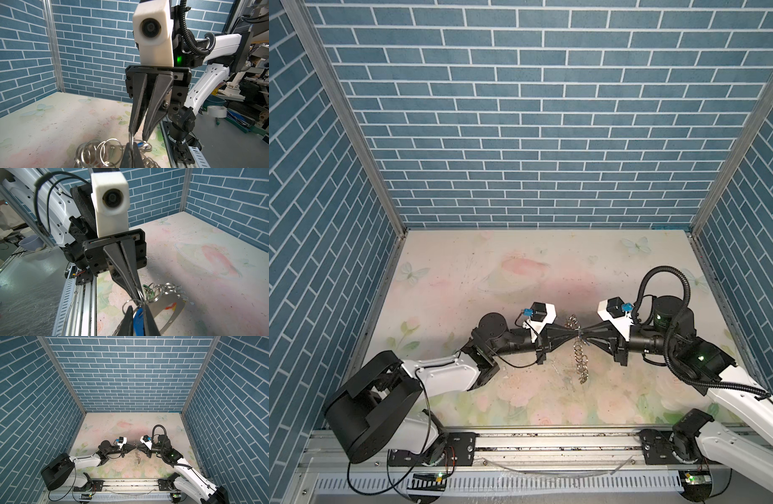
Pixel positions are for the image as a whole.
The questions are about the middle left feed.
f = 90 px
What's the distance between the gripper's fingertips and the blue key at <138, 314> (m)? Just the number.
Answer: 0.019
